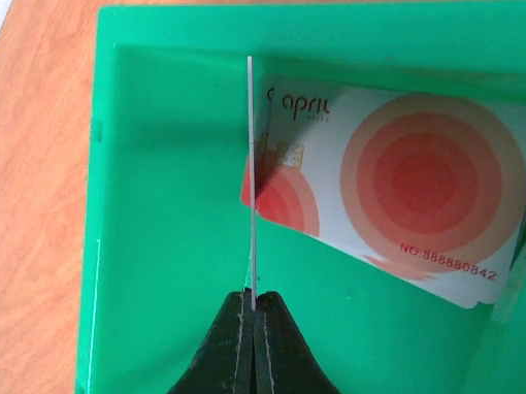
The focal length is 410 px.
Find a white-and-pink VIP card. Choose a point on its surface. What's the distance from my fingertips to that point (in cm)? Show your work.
Where the fingertips would meet: at (253, 313), depth ≈ 9.5 cm
White-and-pink VIP card: at (415, 183), depth ≈ 12.4 cm
Forward = object depth - fingertip depth = 12.4 - 9.5 = 2.9 cm
Right of the fingertips ≈ 5.0 cm
Down from the fingertips ≈ -3.0 cm
Total distance = √(forward² + right² + down²) = √(2.9² + 5.0² + (-3.0)²) = 6.5 cm
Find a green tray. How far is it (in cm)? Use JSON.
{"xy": [408, 355], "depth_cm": 14.3}
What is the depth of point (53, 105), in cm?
28.5
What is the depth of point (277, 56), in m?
0.083
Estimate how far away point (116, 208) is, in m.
0.121
